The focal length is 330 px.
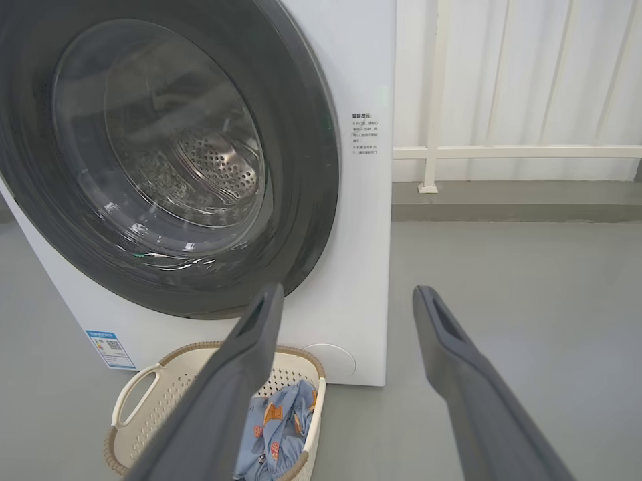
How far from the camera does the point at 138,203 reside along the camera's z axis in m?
0.505

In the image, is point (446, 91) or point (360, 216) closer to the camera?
point (360, 216)

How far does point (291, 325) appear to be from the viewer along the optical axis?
53.7 cm

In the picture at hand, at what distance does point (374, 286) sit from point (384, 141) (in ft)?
0.671

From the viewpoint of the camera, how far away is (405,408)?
561mm

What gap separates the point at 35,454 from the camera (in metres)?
0.547

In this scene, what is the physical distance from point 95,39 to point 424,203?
37.74 inches

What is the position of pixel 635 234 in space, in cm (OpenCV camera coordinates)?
(99.0, -1.8, 96.7)

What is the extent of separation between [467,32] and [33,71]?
1.072 meters

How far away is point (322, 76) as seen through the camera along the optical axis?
326mm

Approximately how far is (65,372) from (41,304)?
0.339 metres

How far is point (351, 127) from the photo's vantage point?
36.3 centimetres

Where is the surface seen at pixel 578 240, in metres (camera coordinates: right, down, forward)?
(0.798, 0.001, 0.973)

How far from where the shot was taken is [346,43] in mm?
323

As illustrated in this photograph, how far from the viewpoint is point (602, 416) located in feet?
1.660

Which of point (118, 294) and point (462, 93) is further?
point (462, 93)

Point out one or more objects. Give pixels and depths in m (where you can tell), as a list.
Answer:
- door [151,147]: 0.476 m
- basket [137,393]

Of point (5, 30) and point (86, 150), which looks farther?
point (86, 150)
